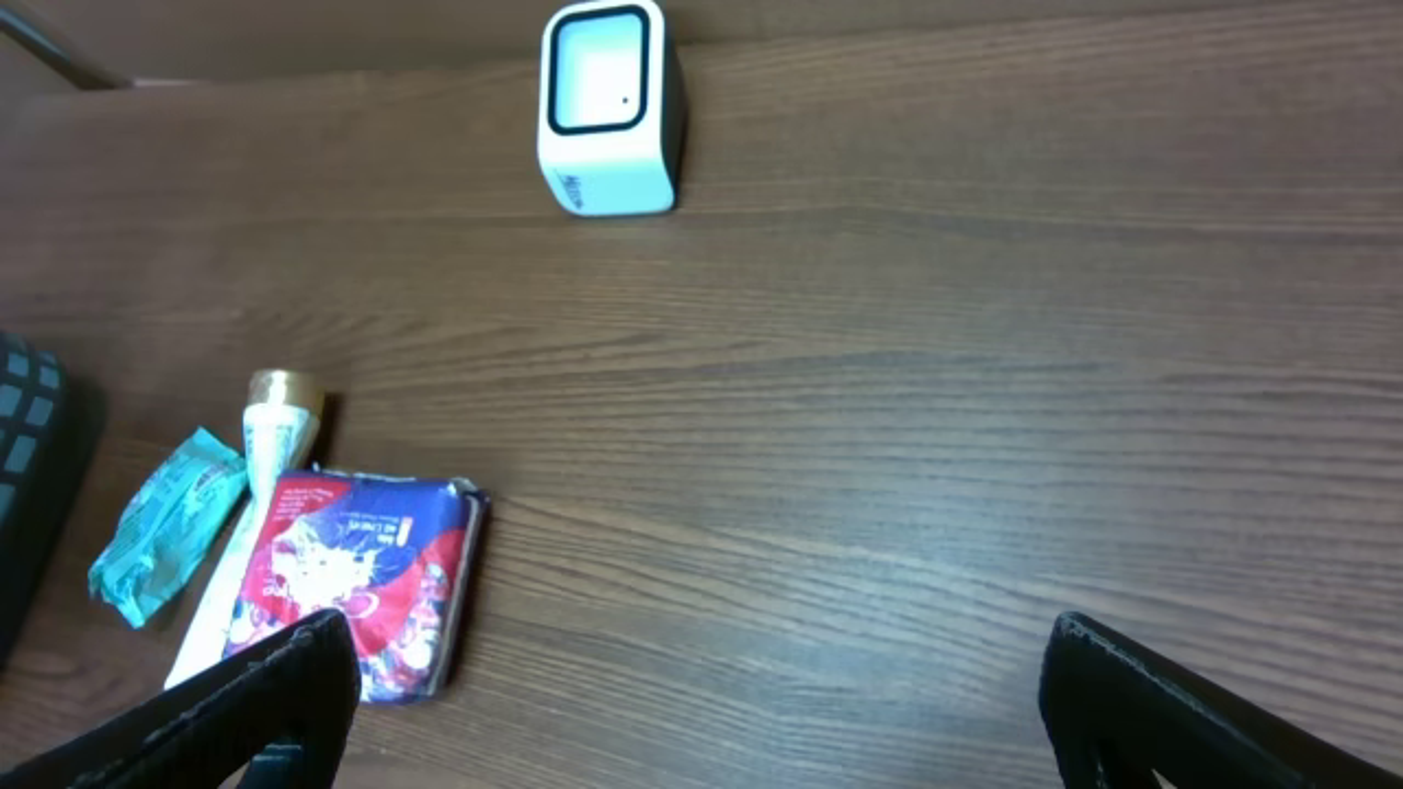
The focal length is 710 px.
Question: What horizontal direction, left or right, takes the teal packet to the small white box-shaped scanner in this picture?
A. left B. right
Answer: B. right

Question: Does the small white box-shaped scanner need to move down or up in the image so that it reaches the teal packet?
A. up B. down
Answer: B. down

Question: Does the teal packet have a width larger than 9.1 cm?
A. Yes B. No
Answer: B. No

